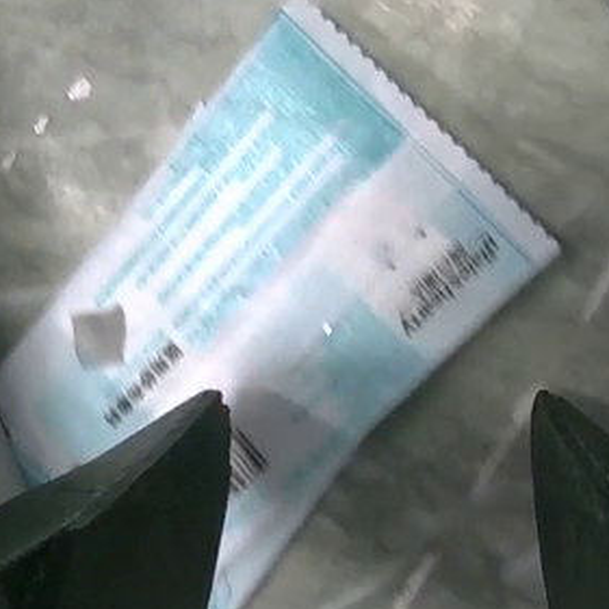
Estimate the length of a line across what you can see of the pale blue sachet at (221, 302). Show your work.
True size ~ 6.0 cm
Edges: (123, 216), (370, 432)
Apparent size = sqrt((370 - 123)**2 + (432 - 216)**2) = 328 px
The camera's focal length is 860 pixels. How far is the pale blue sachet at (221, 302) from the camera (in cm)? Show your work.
Depth = focal length * true size / apparent size = 860 * 6.0 / 328 = 15.7 cm
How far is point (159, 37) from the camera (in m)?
0.152
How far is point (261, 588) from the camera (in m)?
0.173
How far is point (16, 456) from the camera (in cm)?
17.1
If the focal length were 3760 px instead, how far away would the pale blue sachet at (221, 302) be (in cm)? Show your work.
Depth = focal length * true size / apparent size = 3760 * 6.0 / 328 = 68.8 cm
